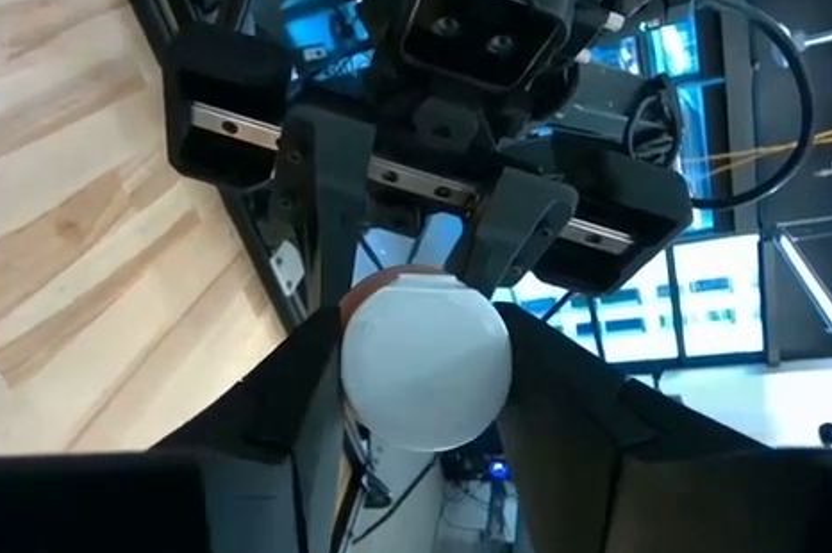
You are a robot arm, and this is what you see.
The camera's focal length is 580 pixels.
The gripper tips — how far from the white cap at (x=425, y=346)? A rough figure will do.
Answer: 2 centimeters
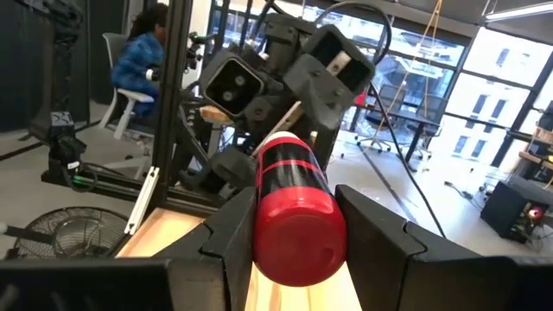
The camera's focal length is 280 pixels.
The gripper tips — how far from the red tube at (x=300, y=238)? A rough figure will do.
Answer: 2 centimeters
